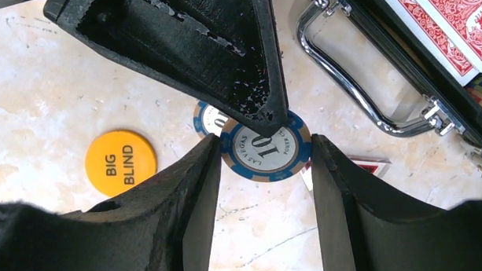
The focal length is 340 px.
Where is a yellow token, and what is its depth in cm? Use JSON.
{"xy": [121, 161], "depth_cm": 23.6}
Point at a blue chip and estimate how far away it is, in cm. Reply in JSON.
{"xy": [264, 158], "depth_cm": 14.8}
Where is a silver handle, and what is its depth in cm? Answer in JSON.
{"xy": [327, 2], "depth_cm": 20.2}
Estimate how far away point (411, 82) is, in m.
0.226
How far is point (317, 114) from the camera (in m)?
0.241
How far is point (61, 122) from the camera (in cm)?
23.5
